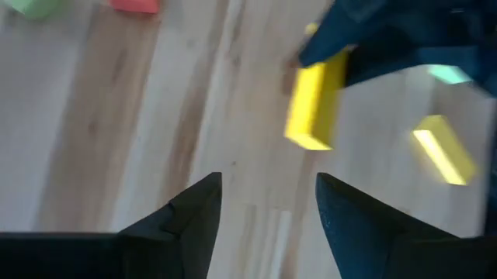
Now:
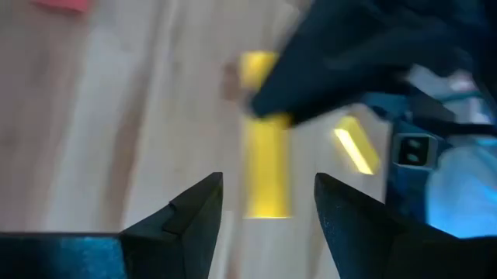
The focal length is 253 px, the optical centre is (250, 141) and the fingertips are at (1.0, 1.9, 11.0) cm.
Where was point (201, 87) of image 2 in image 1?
[257, 81]
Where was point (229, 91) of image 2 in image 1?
[285, 85]
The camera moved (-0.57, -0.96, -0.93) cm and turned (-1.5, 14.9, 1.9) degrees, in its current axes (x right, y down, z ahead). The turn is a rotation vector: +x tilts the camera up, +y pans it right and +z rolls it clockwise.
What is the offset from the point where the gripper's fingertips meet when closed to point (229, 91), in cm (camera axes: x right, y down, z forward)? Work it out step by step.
In image 1: (285, 85)
Lens distortion: small
With the camera's turn undone = (285, 85) rotated by (1.5, -14.9, -1.9) degrees = (217, 78)
Parallax in y = 78 − 91 = -13 px
Pixels from centre = 78 − 141 = -63 px
Depth = (focal length × move down − pixels from centre × move ahead) / parallax = (253 × (-0.96) − (-63) × (-0.93)) / (-13) = (-242.88 − 58.59) / (-13) = -301.47 / (-13) = 23.2 cm
Right of the camera = (x − centre x) × depth / focal length = (229 − 250) × 23.2 / 253 = -1.9 cm
Down from the camera = (y − centre y) × depth / focal length = (91 − 141) × 23.2 / 253 = -4.6 cm
Offset = (right, down, depth) − fingertips = (-1.9, -4.6, 23.2) − (1.0, 1.9, 11.0) = (-2.9, -6.5, 12.2) cm
Is that point where the fingertips would close? no
